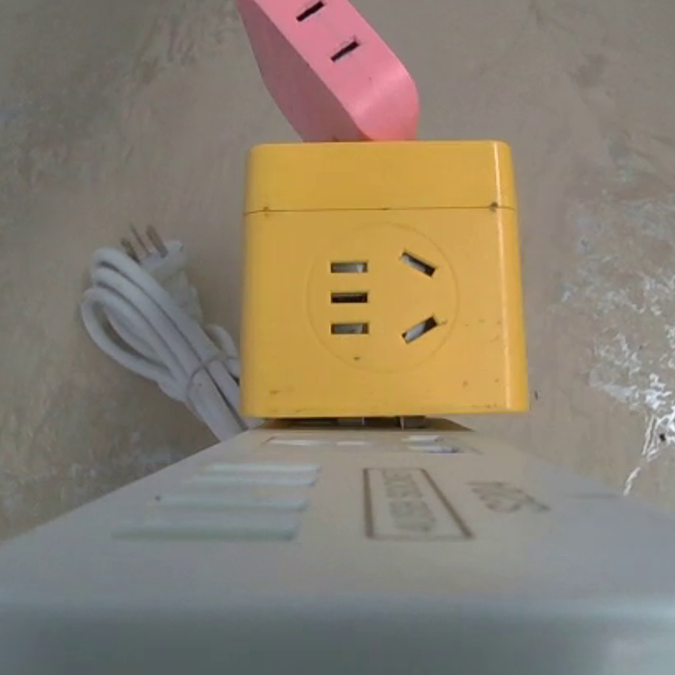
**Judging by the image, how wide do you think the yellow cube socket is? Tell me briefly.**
About 5.6 centimetres, judging by the image.

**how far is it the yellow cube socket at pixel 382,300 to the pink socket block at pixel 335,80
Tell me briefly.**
Approximately 4.8 centimetres.

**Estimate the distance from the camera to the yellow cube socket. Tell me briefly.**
Looks like 13.1 centimetres.

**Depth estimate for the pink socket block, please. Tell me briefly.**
13.8 centimetres from the camera.

